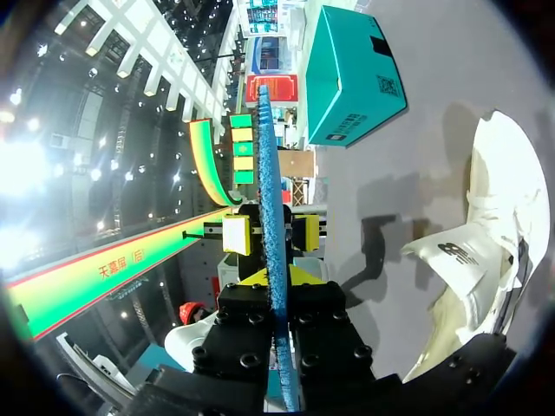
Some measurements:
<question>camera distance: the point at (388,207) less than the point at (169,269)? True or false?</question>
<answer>true</answer>
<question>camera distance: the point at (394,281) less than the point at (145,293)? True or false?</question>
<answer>true</answer>
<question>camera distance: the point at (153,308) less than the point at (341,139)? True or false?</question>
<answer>false</answer>
